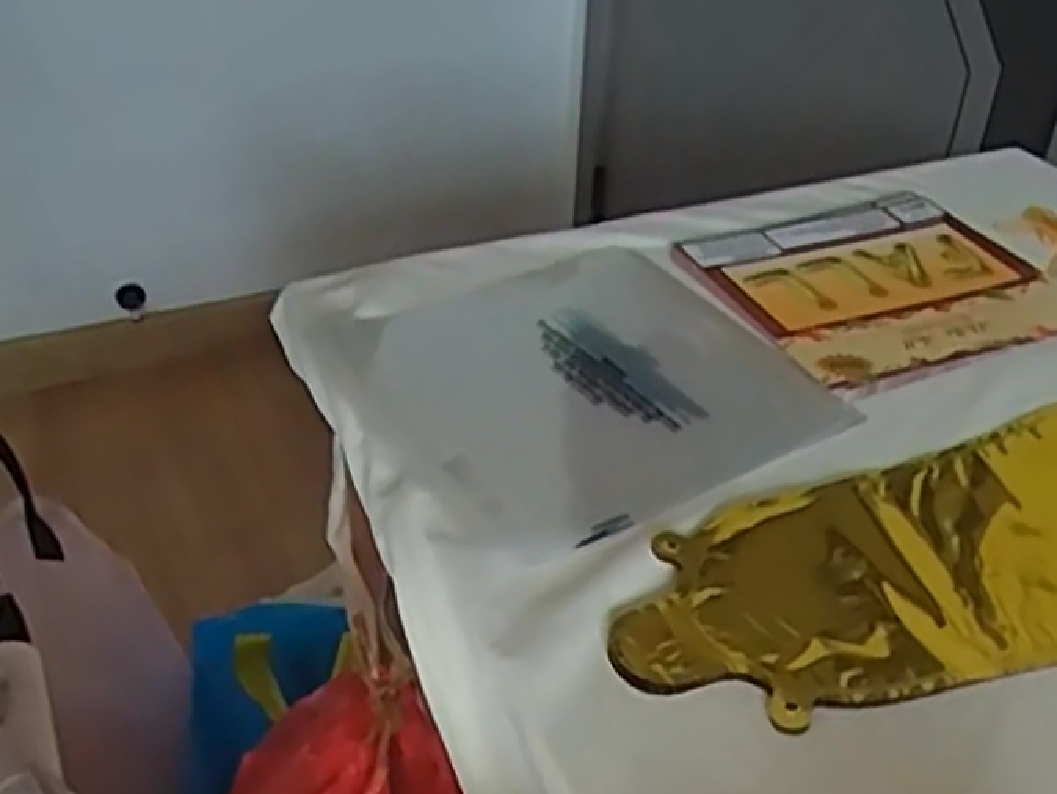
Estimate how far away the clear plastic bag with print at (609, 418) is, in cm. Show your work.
Edges: (364, 366), (858, 418)
Physical size: about 25.3 cm
Size in the image = sqrt((858 - 364)^2 + (418 - 366)^2) = 497 px
Focal length: about 1160 px
Depth = focal length * physical size / size in the image = 1160 * 25.3 / 497 = 59.1 cm
